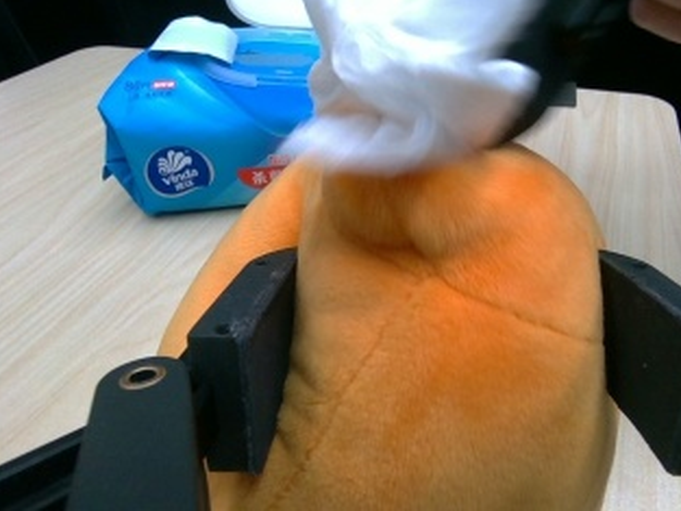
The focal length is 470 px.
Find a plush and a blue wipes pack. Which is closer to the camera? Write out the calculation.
Plush: at (449, 414), depth ≈ 7.0 cm
Blue wipes pack: at (205, 103), depth ≈ 24.5 cm
Compare the depths: 7.0 < 24.5
Closer: plush
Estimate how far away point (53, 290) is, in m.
0.23
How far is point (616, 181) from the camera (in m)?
0.29
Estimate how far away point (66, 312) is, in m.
0.22
